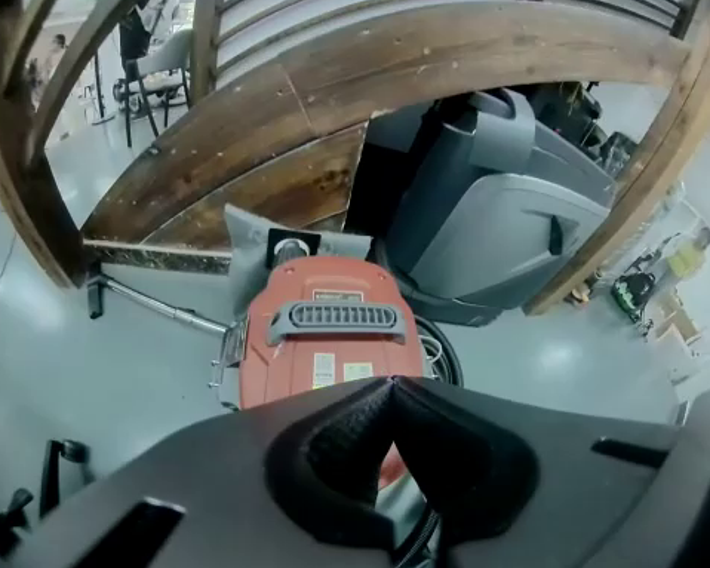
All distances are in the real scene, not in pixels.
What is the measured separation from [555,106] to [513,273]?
95.2 centimetres

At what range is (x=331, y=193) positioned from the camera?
56.4 cm

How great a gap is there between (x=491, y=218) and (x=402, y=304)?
1.199 ft

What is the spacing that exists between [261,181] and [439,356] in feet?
2.335

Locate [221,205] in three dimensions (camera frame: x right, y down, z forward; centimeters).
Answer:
(-37.7, -21.1, 57.0)

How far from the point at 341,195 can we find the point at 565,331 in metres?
1.313

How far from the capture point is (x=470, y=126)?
379 mm

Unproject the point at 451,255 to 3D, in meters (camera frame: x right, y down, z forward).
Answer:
(0.266, -0.077, 0.582)

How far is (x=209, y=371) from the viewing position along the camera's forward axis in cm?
59.4

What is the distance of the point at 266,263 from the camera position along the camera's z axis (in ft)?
1.313

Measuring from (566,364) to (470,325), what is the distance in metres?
0.616

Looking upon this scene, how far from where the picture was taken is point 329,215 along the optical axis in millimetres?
620

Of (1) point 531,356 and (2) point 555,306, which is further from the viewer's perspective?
(2) point 555,306

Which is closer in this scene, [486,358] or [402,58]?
[402,58]

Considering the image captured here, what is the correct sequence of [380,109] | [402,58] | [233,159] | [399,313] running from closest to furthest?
[399,313]
[402,58]
[380,109]
[233,159]

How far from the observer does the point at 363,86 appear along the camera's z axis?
14.11 inches

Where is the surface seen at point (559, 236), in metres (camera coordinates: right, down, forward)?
(0.533, -0.118, 0.437)

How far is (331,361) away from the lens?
233mm

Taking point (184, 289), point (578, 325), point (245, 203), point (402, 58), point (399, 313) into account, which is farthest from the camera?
point (578, 325)

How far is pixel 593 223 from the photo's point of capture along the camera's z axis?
403 millimetres

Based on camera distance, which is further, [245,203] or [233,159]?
[245,203]

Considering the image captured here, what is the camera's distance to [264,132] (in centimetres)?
42.8

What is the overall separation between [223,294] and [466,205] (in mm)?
796
